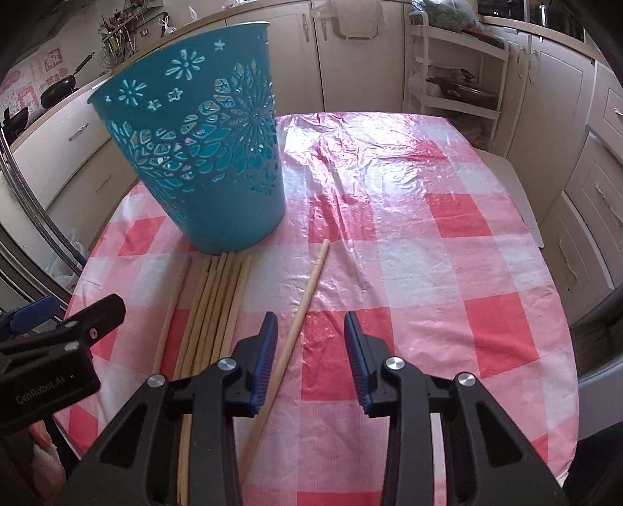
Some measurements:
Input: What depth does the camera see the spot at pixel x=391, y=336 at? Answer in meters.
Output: around 0.135 m
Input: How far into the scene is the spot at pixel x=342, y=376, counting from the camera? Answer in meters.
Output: around 0.124 m
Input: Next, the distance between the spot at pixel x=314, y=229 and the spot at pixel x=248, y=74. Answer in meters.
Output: around 0.128 m
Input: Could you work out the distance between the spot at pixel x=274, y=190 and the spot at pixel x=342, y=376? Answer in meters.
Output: around 0.139 m
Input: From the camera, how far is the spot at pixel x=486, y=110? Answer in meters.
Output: around 0.590 m
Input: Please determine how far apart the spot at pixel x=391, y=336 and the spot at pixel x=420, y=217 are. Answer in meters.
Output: around 0.109 m
